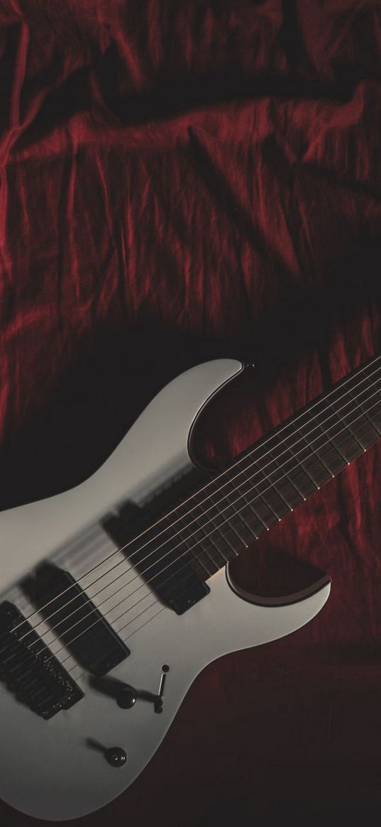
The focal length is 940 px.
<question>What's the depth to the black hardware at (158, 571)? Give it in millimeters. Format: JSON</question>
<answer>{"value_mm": 768}</answer>
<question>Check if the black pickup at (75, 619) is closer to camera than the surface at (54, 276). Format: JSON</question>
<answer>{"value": true}</answer>
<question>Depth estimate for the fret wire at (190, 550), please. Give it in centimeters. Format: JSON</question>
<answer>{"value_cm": 76.8}</answer>
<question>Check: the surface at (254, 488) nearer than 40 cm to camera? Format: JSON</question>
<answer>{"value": false}</answer>
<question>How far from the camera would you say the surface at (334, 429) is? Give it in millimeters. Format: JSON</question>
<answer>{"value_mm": 784}</answer>
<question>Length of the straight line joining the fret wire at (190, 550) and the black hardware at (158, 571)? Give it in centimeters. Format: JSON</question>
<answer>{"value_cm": 3.2}</answer>
